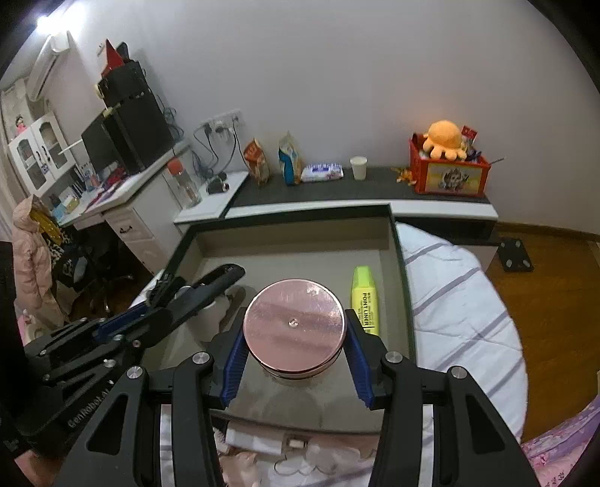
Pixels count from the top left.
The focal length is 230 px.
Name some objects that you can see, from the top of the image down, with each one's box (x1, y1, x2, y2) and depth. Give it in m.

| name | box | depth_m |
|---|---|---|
| black speaker | [82, 91, 174, 175] | 0.774 |
| orange octopus plush toy | [423, 120, 466, 161] | 0.652 |
| red box | [409, 133, 490, 197] | 0.731 |
| brown snack bag | [243, 138, 270, 185] | 1.007 |
| white paper cup | [350, 156, 368, 181] | 0.909 |
| clear bottle | [167, 158, 201, 208] | 1.023 |
| gray rectangular tray | [144, 206, 414, 433] | 0.299 |
| yellow highlighter | [351, 266, 379, 336] | 0.221 |

